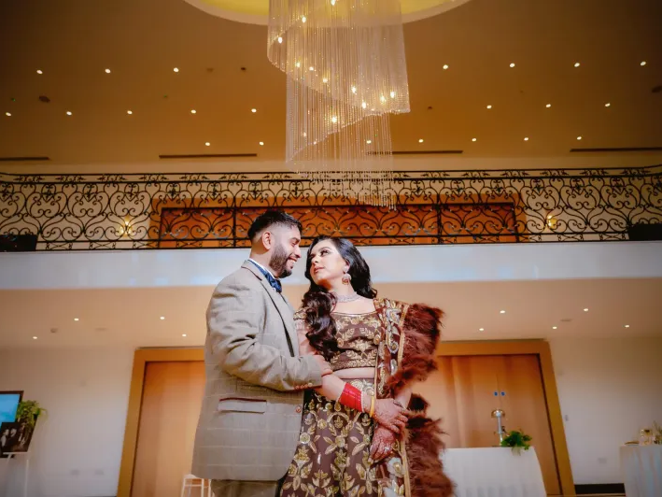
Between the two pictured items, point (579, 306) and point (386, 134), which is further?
point (579, 306)

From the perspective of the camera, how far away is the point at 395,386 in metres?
1.80

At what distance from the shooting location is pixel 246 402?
169 centimetres

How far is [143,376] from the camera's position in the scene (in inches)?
391

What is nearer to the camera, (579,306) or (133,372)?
(579,306)

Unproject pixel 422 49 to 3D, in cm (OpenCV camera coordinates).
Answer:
(148, -323, 781)

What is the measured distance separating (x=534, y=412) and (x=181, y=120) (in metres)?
9.22

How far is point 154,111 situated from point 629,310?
367 inches

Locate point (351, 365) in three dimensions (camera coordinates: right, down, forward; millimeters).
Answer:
(80, 458, 1884)

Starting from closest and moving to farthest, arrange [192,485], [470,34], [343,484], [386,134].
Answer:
[343,484] < [386,134] < [470,34] < [192,485]

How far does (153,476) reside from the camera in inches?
370

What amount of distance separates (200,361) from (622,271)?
794 centimetres

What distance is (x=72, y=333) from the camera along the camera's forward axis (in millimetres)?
8925

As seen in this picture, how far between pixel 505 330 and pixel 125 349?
7.86m

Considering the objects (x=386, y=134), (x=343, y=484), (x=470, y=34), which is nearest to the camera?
(x=343, y=484)

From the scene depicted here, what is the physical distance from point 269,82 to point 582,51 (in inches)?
207

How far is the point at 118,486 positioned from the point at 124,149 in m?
6.78

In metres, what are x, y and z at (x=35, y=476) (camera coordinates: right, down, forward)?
(-5.64, 4.35, 9.19)

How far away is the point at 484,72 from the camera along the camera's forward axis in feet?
27.6

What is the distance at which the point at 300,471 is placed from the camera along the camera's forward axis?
1656mm

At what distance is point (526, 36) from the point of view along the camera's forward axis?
7628 mm

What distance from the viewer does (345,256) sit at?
88.6 inches
